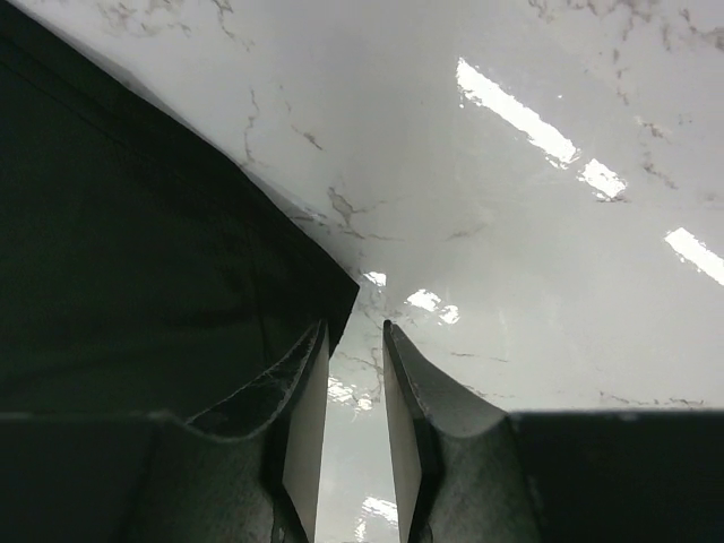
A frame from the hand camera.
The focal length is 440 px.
What's farther from the viewpoint: point (309, 448) or point (414, 180)?
=> The farther one is point (414, 180).
Report the depth value at point (66, 125). I need it in cm.
=> It's roughly 13.1 centimeters from the lens.
Compared with point (40, 255), is point (82, 104) closer to the camera?
=> yes
